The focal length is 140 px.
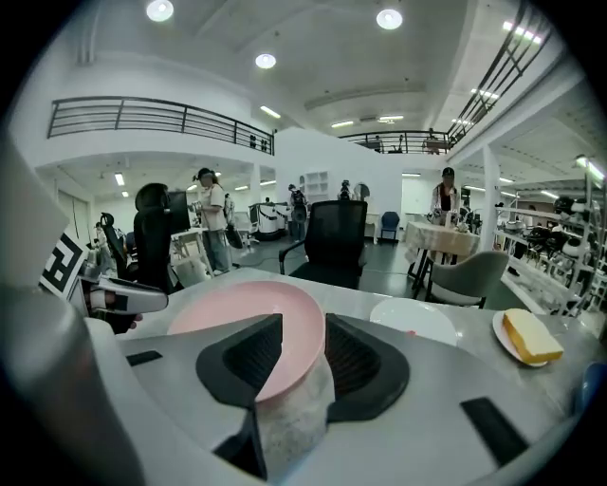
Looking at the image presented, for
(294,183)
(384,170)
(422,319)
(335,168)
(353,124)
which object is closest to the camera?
(422,319)

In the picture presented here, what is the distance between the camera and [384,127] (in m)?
5.470

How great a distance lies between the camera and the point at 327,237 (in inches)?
43.93

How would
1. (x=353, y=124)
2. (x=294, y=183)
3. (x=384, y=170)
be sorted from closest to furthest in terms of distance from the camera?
(x=384, y=170)
(x=294, y=183)
(x=353, y=124)

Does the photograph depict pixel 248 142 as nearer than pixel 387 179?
No

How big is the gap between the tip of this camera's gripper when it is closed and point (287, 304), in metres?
0.184

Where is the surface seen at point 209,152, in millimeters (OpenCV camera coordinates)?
(-2351, -2280, 2779)

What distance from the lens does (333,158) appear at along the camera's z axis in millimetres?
3540

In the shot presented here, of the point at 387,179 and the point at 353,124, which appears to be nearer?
the point at 387,179

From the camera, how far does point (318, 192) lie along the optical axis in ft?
12.816

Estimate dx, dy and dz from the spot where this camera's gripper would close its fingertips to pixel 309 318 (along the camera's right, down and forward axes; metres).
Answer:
(0.015, 0.072, 0.123)

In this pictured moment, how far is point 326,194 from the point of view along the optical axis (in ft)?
12.554

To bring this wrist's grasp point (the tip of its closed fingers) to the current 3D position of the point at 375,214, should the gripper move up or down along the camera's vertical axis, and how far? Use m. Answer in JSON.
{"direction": "up", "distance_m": 0.783}

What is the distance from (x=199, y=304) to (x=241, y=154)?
4.543 metres

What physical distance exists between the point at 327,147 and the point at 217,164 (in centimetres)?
315.8

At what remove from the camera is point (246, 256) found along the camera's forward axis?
2806mm

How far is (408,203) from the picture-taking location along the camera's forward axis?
15.039 ft

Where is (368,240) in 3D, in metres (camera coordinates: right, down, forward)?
(1.634, -0.117, 3.520)

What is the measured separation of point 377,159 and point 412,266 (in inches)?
112.81

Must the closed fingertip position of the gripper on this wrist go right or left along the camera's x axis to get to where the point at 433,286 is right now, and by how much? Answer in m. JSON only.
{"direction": "right", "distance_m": 0.796}

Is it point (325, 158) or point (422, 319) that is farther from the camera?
point (325, 158)

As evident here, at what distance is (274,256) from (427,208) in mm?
5558

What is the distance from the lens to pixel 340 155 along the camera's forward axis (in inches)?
135.64

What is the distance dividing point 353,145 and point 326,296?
4.204 metres

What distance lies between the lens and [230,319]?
23.5 centimetres

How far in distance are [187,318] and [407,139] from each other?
262.78 inches

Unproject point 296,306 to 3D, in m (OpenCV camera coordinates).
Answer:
(-0.017, 0.118, 0.266)
